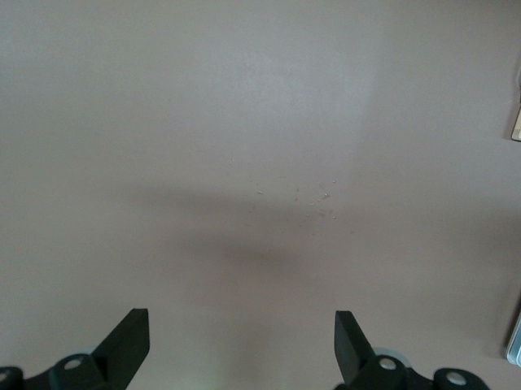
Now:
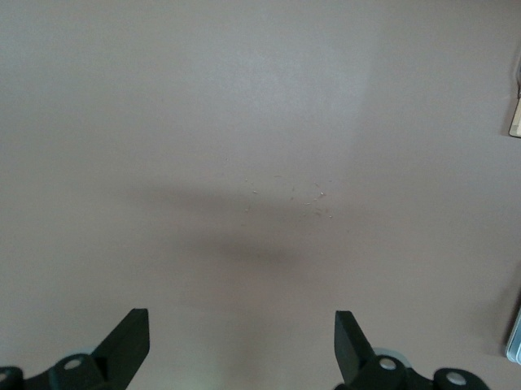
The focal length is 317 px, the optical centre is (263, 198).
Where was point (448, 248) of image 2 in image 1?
[449, 250]
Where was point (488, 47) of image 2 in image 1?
[492, 52]
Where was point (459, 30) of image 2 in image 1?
[463, 35]
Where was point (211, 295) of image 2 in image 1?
[214, 294]
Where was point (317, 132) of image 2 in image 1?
[321, 133]
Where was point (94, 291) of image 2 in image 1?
[97, 289]
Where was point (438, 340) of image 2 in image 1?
[438, 342]
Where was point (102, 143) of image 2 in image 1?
[108, 142]
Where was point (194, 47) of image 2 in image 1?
[201, 48]
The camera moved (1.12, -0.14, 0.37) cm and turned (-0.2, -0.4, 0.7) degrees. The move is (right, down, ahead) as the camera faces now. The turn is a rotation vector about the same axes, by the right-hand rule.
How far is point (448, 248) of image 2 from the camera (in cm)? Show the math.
Match in image 1: (449, 250)
Lens distortion: small
Without the rotation = (449, 250) rotated by (0.2, 0.4, -0.7) degrees = (453, 247)
Disparity in x = 453 - 448 = 5 px, too small to triangulate
Depth: about 55.9 cm
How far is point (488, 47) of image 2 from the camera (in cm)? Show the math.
Match in image 1: (492, 52)
Lens distortion: small
Without the rotation = (492, 52) rotated by (0.2, 0.4, -0.7) degrees = (494, 47)
Disparity in x = 494 - 488 = 6 px, too small to triangulate
Depth: about 48.7 cm
